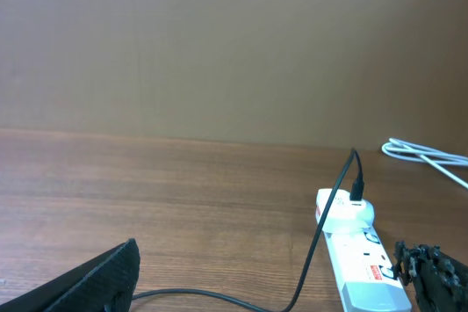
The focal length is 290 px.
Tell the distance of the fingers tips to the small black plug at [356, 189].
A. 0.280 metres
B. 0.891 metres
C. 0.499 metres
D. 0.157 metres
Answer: A. 0.280 metres
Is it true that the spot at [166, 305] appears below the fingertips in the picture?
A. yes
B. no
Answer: A. yes
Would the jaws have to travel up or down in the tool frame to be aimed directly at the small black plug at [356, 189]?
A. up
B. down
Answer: B. down
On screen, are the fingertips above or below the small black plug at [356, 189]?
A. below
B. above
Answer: A. below
